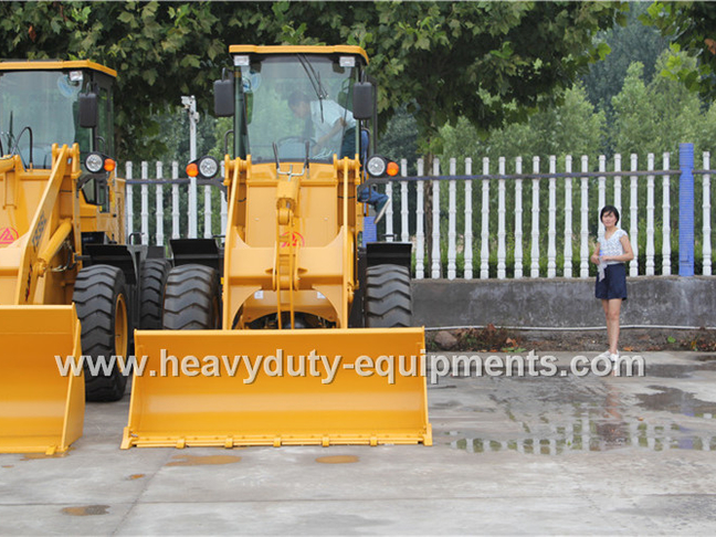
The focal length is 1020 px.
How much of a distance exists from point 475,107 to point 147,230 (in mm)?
5176

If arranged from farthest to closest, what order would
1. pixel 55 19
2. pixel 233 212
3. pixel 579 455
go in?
pixel 55 19
pixel 233 212
pixel 579 455

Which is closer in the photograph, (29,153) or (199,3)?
(29,153)

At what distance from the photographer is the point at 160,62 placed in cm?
1317

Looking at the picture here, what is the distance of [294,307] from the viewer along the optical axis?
835 cm

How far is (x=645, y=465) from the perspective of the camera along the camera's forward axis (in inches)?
266

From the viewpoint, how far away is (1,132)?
1000cm

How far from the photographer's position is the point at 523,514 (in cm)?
557

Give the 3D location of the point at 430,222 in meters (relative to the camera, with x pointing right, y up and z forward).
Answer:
(1.05, 0.66, 14.72)

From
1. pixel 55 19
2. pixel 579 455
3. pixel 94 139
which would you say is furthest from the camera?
pixel 55 19

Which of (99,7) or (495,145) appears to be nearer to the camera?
(99,7)

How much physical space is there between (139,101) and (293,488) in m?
9.38

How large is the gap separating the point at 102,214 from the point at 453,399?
4146 mm

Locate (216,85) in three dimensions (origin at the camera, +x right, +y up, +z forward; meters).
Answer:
(-1.25, 1.61, 8.97)

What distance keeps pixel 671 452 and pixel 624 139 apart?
112 feet

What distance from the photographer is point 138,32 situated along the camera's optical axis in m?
13.2

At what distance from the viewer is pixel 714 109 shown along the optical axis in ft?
131

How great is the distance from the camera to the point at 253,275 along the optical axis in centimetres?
804

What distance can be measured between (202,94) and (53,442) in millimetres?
7696

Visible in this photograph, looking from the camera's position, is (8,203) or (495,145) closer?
(8,203)

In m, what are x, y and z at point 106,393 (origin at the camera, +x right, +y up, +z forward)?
(-2.32, -1.16, 9.41)

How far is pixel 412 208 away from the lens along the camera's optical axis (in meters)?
41.1

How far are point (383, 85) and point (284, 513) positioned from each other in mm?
8364
